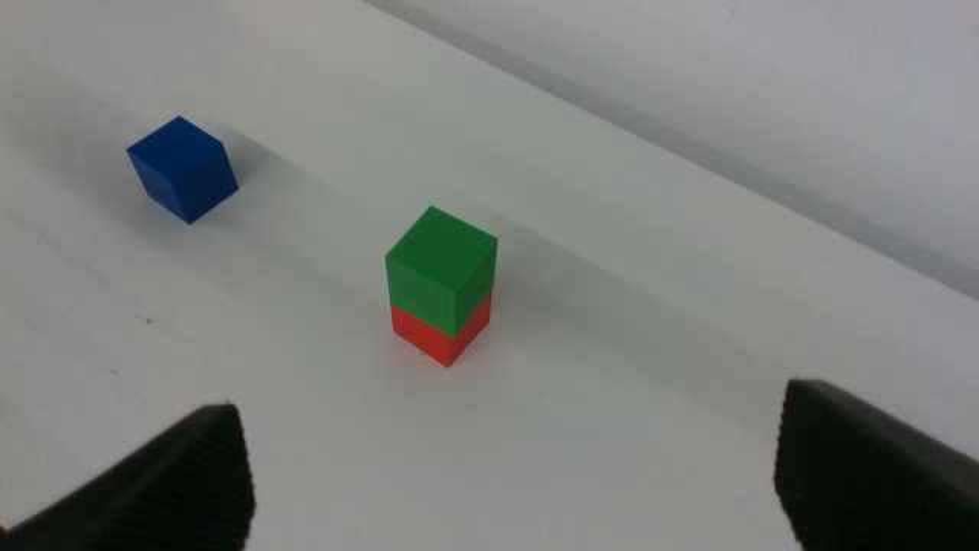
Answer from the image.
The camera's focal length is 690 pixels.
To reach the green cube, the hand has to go left.
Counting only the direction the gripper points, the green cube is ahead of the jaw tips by 29.9 centimetres.
